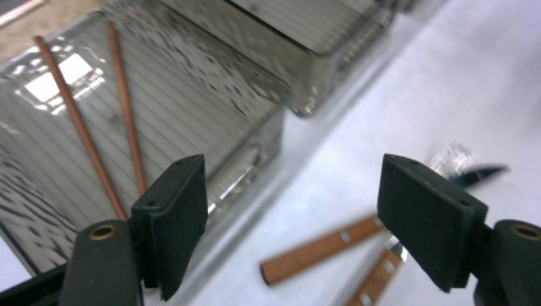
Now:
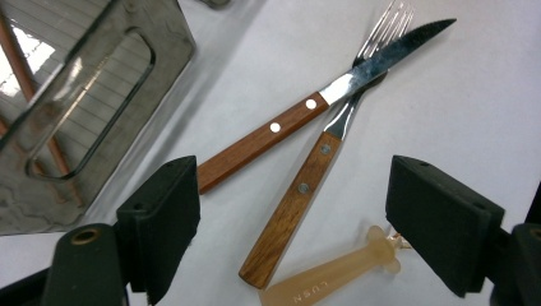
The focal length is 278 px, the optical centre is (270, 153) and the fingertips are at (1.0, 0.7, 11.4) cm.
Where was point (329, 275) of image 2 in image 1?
out of view
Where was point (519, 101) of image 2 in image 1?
out of view
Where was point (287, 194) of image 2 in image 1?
[349, 301]
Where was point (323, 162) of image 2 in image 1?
[384, 278]
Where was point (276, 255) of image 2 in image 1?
out of view
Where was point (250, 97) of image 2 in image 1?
[322, 201]
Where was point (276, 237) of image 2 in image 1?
out of view
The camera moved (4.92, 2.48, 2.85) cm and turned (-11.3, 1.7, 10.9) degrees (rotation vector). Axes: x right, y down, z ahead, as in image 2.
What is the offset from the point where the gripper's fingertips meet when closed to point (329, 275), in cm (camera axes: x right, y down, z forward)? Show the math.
Match in image 1: out of view, so can't triangulate
Estimated depth ~ 15.6 cm
Right of the camera = (x - centre x) * depth / focal length = (329 - 270) * 15.6 / 278 = 3.3 cm
Down from the camera = (y - centre y) * depth / focal length = (275 - 153) * 15.6 / 278 = 6.8 cm
Offset = (right, down, depth) - fingertips = (3.3, 6.8, 15.6) - (1.0, 0.7, 11.4) = (2.3, 6.1, 4.2) cm
Would the fingertips close on that exact spot? no
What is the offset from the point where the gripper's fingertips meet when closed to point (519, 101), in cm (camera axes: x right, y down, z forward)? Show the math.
Match in image 1: out of view, so can't triangulate
Estimated depth ~ 18.3 cm
Right of the camera ~ 16.6 cm
Down from the camera ~ -3.5 cm
Offset = (right, down, depth) - fingertips = (16.6, -3.5, 18.3) - (1.0, 0.7, 11.4) = (15.6, -4.2, 6.9) cm
Would the fingertips close on that exact spot? no
